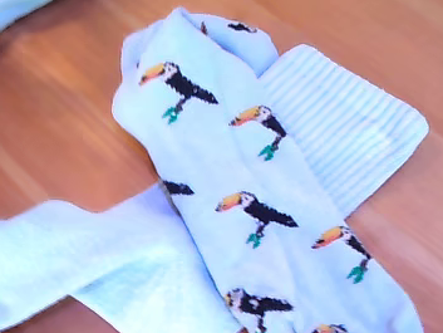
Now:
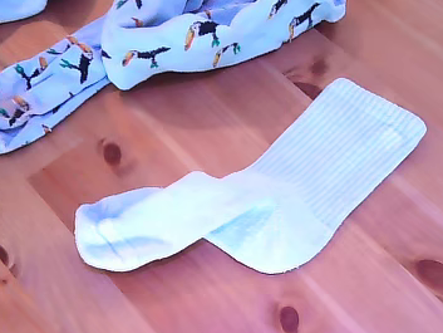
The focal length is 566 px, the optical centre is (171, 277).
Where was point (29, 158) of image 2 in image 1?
out of view
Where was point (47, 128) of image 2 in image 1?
out of view
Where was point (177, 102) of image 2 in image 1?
[25, 108]
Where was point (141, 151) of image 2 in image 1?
out of view
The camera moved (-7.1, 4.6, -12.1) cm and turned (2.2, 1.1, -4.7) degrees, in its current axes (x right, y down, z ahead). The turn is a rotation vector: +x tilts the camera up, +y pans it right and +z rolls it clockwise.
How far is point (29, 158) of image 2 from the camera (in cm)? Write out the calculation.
In image 1: out of view, so can't triangulate
Depth ≈ 37.3 cm
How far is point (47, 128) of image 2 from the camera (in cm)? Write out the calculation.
In image 1: out of view, so can't triangulate
Depth ≈ 37.5 cm
